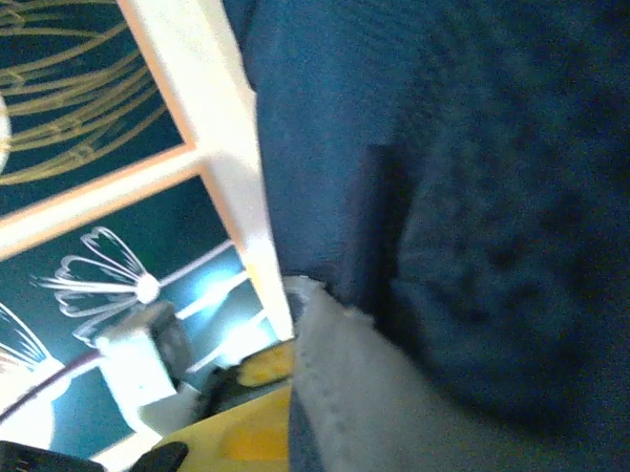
distance from pixel (280, 301) to pixel (182, 82) (centimetres): 34.5
pixel (30, 210) camera depth (centimetres): 51.2
pixel (280, 301) camera distance (centimetres): 65.5
depth to pixel (37, 349) (centimetres): 53.9
viewer distance to pixel (182, 82) (centimetres): 54.5
more distant of pixel (159, 338) / pixel (234, 269): pixel (234, 269)
